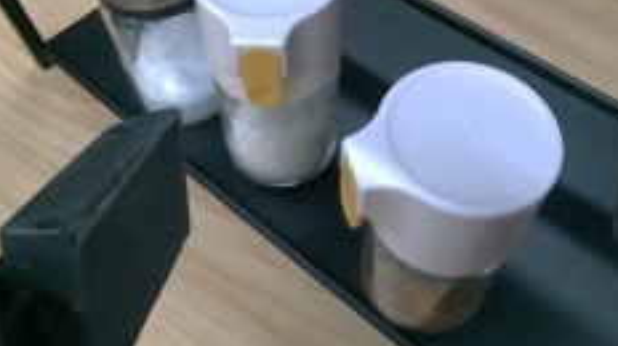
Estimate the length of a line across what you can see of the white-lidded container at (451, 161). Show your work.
Physical span ≈ 6.2 cm
Opposite edges: (354, 134), (517, 240)
Apparent span = √((517 − 354)² + (240 − 134)²) = 194 px
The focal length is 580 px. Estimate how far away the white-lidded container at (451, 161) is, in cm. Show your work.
Depth = focal length × physical span / apparent span = 580 × 6.2 / 194 = 18.5 cm
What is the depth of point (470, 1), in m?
0.426
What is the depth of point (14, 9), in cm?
33.8
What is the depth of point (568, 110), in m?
0.352
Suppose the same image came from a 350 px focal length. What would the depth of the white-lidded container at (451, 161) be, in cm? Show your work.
Depth = focal length × physical span / apparent span = 350 × 6.2 / 194 = 11.2 cm
